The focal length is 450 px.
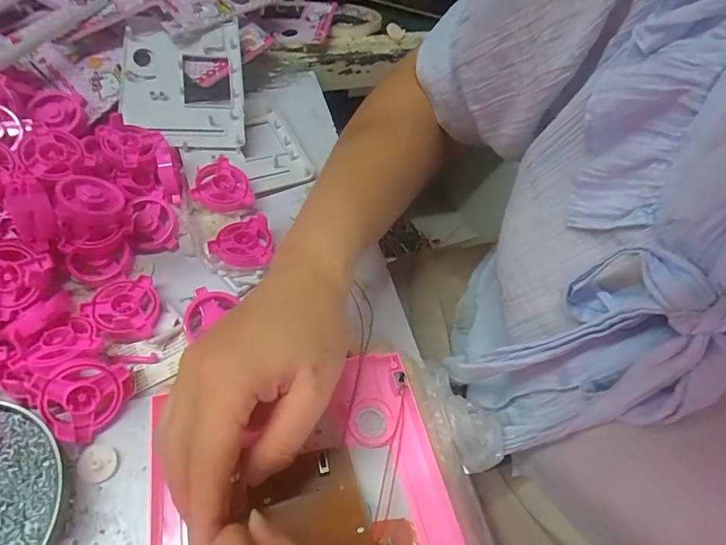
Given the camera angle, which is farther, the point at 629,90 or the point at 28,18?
the point at 28,18

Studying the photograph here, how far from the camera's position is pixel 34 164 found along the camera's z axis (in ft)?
1.131

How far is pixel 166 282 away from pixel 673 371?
13.68 inches

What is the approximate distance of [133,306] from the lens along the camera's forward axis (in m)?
0.335

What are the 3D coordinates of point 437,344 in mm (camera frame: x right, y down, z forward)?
(69, 68, 428)

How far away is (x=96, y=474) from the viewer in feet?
0.919

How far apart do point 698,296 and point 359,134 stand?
21.5cm

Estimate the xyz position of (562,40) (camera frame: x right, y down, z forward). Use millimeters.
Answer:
(105, -123, 244)

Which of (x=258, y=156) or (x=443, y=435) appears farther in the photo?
(x=258, y=156)

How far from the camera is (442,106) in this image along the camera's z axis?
0.332 metres

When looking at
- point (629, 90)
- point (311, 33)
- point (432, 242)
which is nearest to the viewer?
point (629, 90)

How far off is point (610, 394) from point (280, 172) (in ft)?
1.123

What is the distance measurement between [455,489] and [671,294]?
0.517ft

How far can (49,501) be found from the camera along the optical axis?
0.267 meters

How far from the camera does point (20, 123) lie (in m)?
0.363

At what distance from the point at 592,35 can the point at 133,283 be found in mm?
345

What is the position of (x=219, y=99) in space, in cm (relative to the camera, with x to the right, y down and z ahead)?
(-15.5, -18.6, 47.2)

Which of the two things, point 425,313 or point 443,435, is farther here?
point 425,313

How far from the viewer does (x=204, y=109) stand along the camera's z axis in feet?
1.489

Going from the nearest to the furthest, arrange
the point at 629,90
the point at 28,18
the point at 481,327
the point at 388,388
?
the point at 629,90 < the point at 388,388 < the point at 481,327 < the point at 28,18

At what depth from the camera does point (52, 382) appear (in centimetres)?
27.6

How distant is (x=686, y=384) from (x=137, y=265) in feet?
1.221

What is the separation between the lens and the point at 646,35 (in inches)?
7.92
